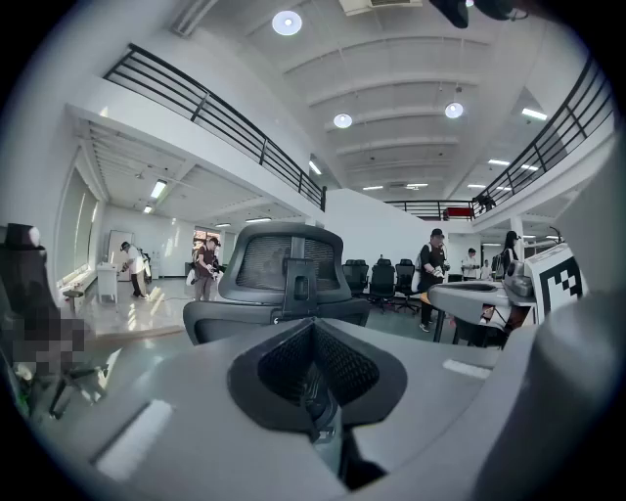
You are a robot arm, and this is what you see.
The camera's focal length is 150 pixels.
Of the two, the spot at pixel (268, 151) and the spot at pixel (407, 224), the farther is the spot at pixel (407, 224).
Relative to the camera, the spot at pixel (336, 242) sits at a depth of 0.39 m.
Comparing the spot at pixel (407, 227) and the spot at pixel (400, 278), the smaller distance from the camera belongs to the spot at pixel (400, 278).
